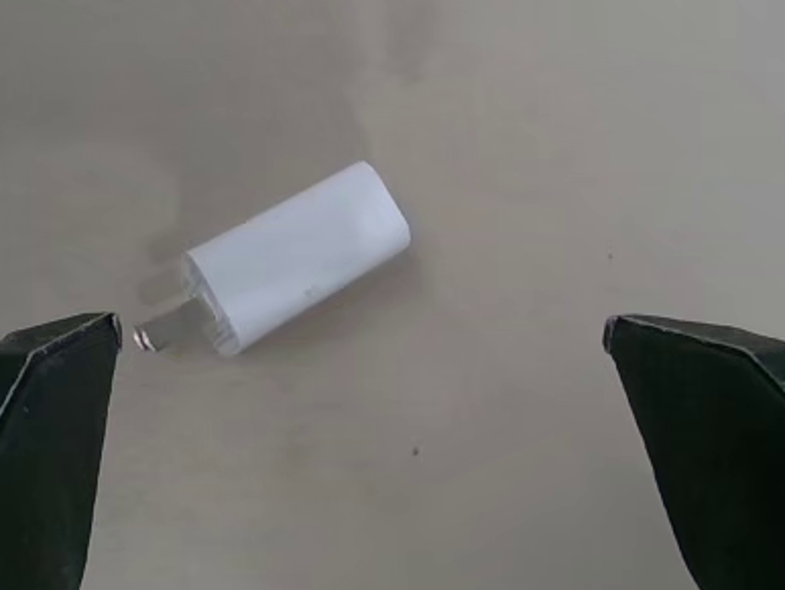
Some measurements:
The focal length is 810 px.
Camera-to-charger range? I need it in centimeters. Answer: about 16.8 cm
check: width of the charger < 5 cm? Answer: yes
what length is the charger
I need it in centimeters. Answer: about 6.6 cm
